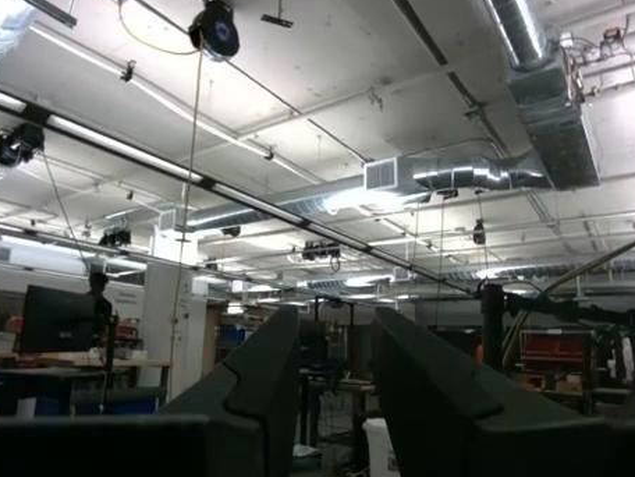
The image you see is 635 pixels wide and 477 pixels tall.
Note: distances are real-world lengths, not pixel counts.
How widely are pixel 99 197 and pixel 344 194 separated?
2822 millimetres

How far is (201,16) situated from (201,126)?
4.373 ft

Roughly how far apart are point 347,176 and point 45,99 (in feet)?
8.732

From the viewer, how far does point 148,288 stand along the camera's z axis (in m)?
5.442

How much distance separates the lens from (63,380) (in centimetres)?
298.2

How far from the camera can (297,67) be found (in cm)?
306.3

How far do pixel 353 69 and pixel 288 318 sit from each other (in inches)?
126.22

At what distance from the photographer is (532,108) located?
287.9 cm

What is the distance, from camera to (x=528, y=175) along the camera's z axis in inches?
148.59

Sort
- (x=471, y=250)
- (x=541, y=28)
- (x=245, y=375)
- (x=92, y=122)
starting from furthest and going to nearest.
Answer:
(x=471, y=250) > (x=92, y=122) > (x=541, y=28) > (x=245, y=375)

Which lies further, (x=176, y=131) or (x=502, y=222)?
(x=502, y=222)

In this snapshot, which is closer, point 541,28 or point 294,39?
point 541,28

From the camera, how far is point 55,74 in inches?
120.10

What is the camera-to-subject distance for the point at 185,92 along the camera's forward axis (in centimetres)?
325.8

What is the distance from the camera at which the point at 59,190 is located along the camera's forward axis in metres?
4.802

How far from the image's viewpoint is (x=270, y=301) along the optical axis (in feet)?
19.241

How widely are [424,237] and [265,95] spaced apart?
3.224 meters

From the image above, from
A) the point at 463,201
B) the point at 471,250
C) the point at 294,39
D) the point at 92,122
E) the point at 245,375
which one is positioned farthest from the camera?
the point at 471,250

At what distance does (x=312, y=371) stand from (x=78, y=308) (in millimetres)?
2506

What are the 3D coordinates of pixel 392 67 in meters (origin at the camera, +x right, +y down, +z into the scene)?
(0.497, -1.143, 3.062)

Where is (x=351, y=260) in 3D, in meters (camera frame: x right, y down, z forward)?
(0.440, 0.284, 5.937)

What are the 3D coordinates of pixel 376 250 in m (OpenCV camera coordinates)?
(0.727, 0.149, 5.638)

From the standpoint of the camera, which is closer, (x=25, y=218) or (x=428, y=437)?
(x=428, y=437)
